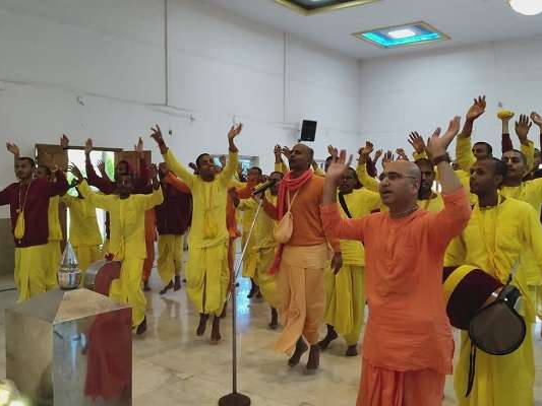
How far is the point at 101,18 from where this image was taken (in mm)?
8977

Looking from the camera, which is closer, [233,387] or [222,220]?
[233,387]

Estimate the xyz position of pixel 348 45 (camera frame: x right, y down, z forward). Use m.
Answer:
(2.04, -4.16, 13.84)

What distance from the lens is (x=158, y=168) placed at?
7.17 m

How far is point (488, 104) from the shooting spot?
1328 cm

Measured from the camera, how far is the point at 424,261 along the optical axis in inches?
93.0

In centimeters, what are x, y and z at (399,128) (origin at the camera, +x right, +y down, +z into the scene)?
(359, -209, 1466)

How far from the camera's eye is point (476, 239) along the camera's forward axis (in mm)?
2991

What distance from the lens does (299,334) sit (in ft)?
13.4

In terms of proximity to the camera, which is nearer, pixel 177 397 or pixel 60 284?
pixel 60 284

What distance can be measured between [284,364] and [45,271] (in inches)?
111

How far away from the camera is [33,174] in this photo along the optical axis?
5766 mm

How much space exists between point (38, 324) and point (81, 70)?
8041 mm

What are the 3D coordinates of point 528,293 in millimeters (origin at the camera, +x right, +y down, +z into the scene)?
(1516, 536, 3062)

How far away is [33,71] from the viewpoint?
319 inches

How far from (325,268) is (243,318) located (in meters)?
1.77

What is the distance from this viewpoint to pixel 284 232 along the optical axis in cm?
415

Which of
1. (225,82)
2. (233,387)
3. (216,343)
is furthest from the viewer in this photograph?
(225,82)

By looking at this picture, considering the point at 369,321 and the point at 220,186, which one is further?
the point at 220,186

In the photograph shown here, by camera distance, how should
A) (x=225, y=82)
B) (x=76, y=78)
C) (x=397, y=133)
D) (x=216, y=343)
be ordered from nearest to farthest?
(x=216, y=343), (x=76, y=78), (x=225, y=82), (x=397, y=133)

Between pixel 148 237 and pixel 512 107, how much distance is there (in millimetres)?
9924

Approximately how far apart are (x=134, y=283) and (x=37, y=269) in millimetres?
1137

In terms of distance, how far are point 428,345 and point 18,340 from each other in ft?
5.42
